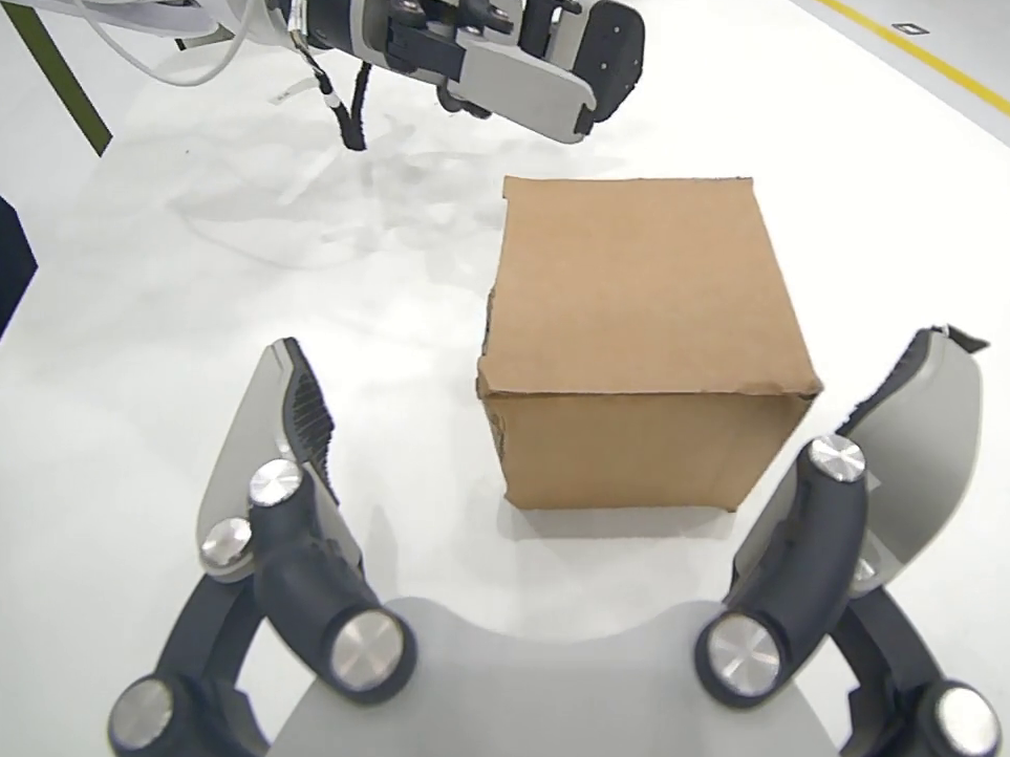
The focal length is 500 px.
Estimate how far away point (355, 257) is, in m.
0.27
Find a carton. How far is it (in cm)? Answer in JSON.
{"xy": [646, 280], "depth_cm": 13.7}
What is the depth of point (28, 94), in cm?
177.0
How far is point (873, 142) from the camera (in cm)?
31.6
